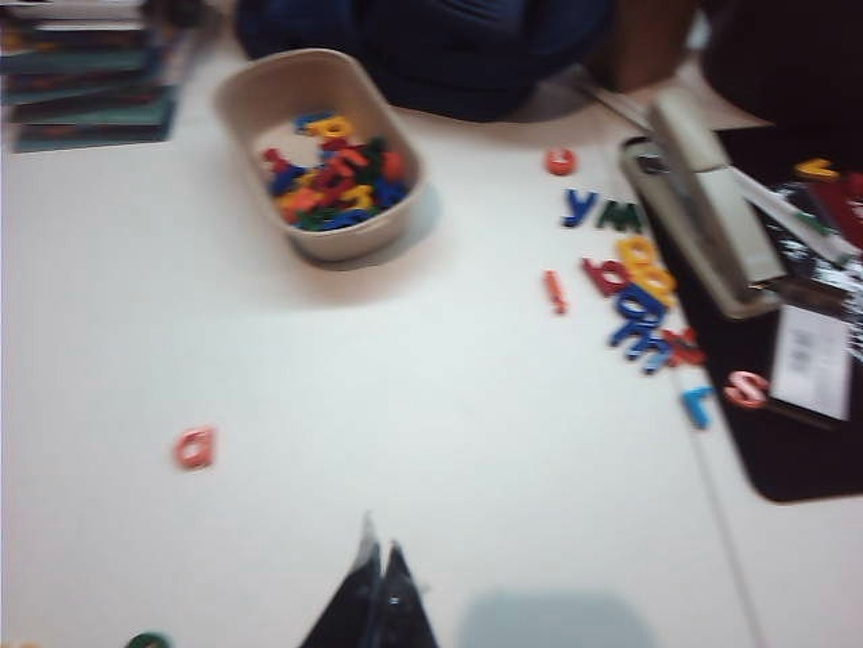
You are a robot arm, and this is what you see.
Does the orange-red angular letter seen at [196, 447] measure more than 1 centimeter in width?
yes
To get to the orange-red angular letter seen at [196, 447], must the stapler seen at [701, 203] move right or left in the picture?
left
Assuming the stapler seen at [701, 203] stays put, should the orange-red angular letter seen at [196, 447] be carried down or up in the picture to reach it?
up
